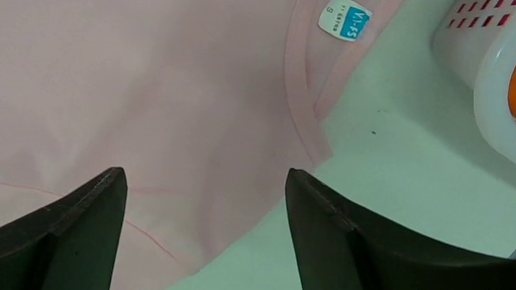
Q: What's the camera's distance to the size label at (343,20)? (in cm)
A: Approx. 25.4 cm
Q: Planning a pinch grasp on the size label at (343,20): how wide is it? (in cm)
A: Approx. 2.9 cm
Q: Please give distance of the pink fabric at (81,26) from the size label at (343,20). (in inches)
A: Approx. 6.5 in
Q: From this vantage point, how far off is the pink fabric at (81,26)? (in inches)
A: Approx. 9.5 in
